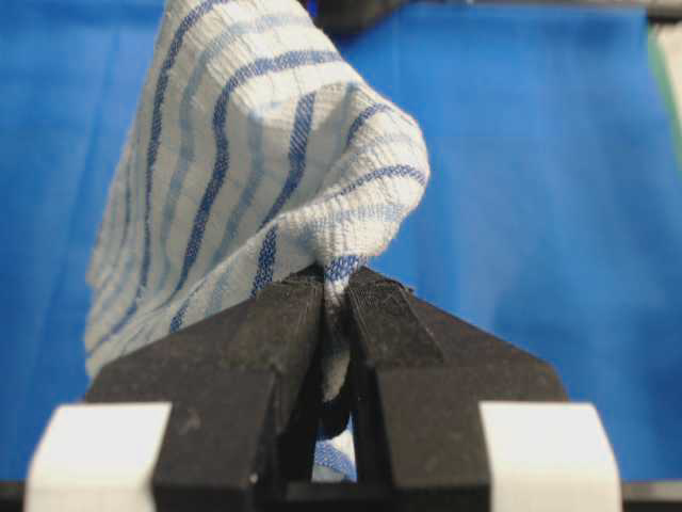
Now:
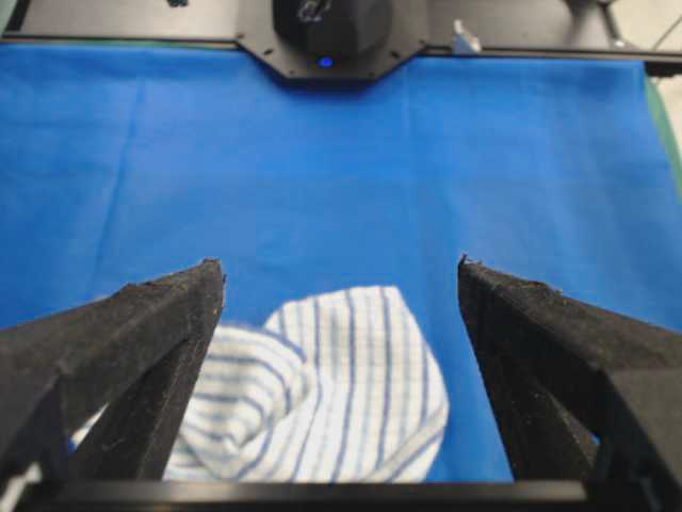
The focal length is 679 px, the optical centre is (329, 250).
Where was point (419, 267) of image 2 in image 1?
[407, 227]
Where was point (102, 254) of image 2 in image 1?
[77, 212]
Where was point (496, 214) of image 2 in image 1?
[488, 173]
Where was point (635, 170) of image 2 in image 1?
[634, 127]
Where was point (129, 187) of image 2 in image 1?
[105, 141]
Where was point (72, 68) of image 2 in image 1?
[44, 13]
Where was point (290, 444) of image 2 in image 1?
hidden
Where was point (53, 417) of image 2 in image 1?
on the gripper
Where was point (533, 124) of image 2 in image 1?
[529, 77]
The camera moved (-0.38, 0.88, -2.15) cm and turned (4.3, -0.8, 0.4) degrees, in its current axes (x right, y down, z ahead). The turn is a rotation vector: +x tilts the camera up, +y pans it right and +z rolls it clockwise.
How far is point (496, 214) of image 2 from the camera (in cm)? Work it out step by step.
Match in image 1: (488, 173)
Lens distortion: small
With the camera's turn undone = (488, 173) rotated by (-4.3, 0.8, -0.4) degrees = (497, 223)
Disparity in y = 223 − 214 = 9 px, too small to triangulate
Depth ≈ 60.7 cm
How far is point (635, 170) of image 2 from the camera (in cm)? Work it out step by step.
Match in image 1: (634, 127)
Lens distortion: small
With the camera's turn undone = (634, 127) rotated by (-4.3, 0.8, -0.4) degrees = (641, 176)
Disparity in x = 641 − 635 = 6 px, too small to triangulate
Depth ≈ 62.7 cm
